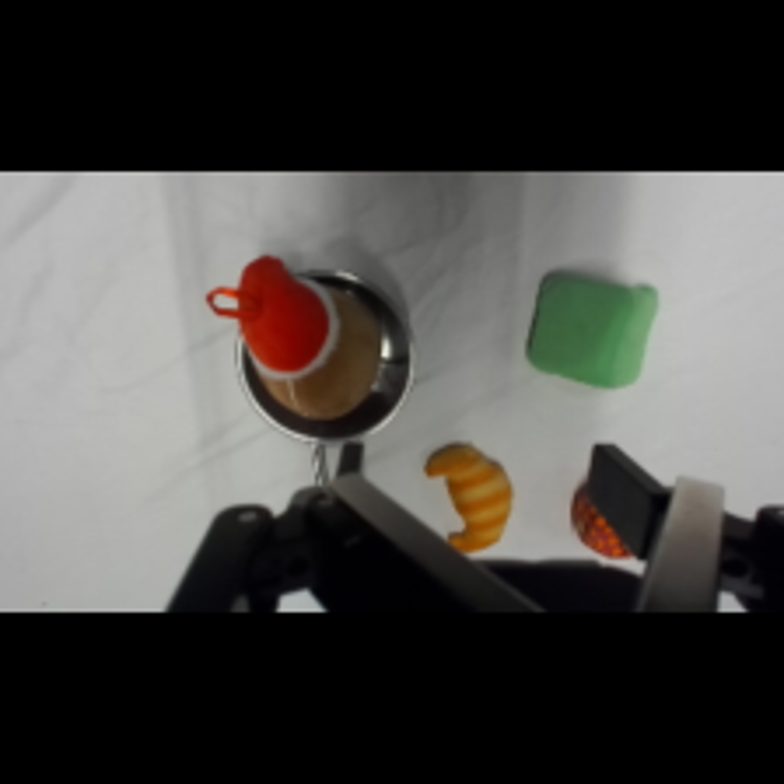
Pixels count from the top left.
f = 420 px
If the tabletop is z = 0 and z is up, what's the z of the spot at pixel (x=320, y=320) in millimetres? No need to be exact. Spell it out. ninety-four millimetres
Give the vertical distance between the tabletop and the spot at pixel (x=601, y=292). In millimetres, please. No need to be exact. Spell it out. thirty-seven millimetres
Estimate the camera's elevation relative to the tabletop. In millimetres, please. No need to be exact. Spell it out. three hundred fifty-nine millimetres
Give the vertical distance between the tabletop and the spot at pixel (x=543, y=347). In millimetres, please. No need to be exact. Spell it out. twenty-one millimetres
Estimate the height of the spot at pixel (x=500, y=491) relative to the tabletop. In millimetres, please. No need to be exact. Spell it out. sixteen millimetres
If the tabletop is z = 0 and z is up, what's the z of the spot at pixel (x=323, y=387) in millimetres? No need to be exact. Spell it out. eighty-two millimetres
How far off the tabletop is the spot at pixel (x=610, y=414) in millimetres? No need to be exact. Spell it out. zero millimetres
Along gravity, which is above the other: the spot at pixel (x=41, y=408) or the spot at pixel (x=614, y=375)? the spot at pixel (x=614, y=375)
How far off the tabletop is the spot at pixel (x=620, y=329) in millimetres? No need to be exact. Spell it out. forty-six millimetres
